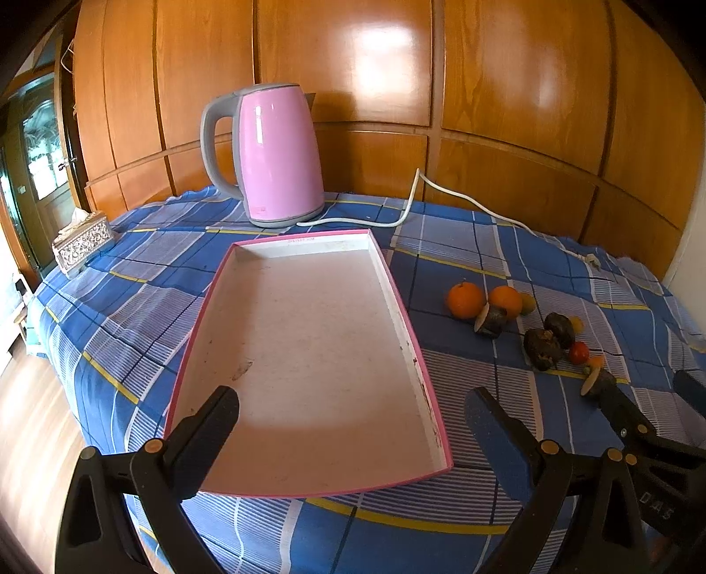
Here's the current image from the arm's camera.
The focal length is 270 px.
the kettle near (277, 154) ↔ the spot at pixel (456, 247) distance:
12.1 inches
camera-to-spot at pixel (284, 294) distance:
11.6 inches
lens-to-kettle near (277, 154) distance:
14.0 inches
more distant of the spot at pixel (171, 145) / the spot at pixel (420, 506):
the spot at pixel (171, 145)
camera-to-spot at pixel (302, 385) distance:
8.2 inches
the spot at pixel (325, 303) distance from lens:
11.1 inches
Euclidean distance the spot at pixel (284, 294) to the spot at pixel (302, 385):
4.7 inches
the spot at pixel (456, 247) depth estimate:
15.2 inches
